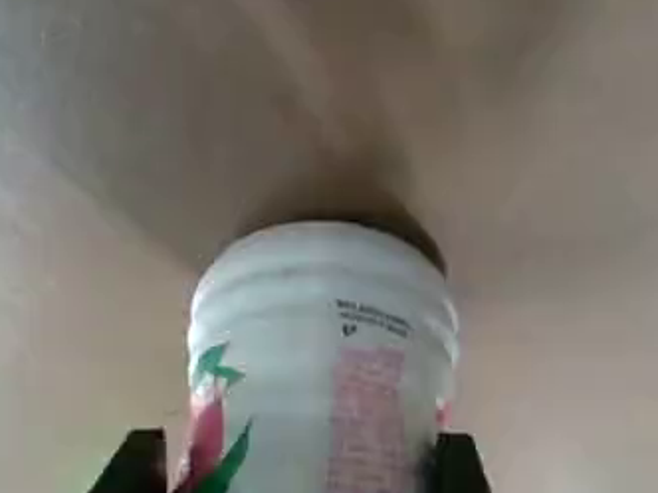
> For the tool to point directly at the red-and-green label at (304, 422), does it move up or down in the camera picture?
In my own camera frame, to point at the red-and-green label at (304, 422) I have to go up.
